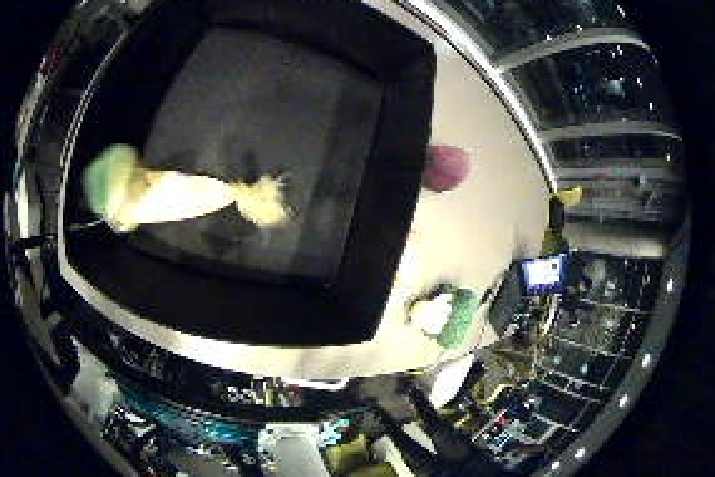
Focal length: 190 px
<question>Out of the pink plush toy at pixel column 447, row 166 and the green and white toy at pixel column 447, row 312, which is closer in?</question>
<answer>the pink plush toy</answer>
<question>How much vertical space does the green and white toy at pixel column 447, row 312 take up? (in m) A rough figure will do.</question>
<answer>0.08 metres</answer>
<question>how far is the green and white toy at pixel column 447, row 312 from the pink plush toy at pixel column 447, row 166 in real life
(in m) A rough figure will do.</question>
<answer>0.31 metres</answer>
